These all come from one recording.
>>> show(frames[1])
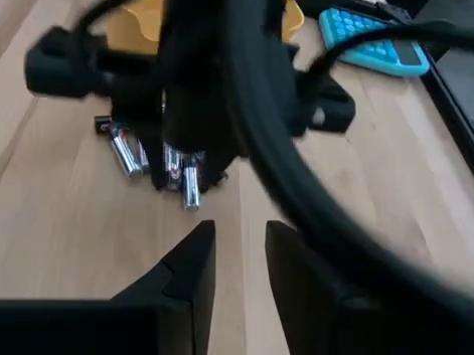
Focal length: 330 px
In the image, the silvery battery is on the left.
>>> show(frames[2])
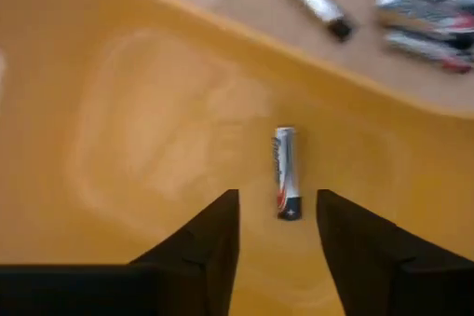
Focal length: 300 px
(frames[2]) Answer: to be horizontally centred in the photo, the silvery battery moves left.
